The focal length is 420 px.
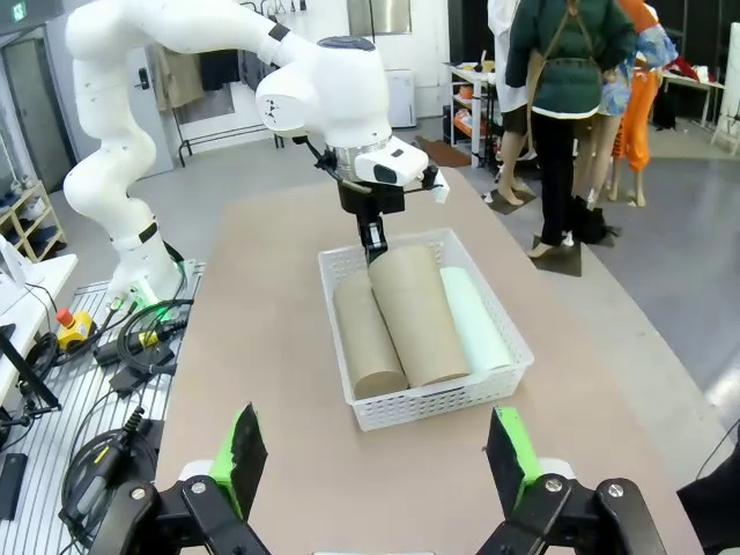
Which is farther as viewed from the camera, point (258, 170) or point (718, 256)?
point (258, 170)

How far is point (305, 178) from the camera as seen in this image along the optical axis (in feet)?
10.19

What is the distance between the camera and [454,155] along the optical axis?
10.476 ft

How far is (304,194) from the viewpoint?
97.0 cm

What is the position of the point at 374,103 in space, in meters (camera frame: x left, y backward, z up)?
(-0.001, -0.447, 0.218)

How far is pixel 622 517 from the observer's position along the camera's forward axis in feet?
0.24

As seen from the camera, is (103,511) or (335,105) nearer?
(335,105)

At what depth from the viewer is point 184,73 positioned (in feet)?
10.40

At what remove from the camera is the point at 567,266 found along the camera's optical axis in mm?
2006

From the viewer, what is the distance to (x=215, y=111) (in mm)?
3657

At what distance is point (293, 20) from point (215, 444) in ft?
12.68

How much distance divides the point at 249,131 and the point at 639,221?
3.54 meters

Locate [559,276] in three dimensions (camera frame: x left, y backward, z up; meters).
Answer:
(-0.928, -1.952, 0.086)

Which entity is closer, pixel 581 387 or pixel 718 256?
pixel 581 387

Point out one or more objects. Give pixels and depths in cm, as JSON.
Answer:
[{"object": "basket", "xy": [431, 396], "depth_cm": 44.7}, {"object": "mint green cup", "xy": [473, 318], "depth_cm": 49.3}]

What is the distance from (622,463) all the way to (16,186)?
3781 mm

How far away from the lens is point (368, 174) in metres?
0.48

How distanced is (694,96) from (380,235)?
557.4cm
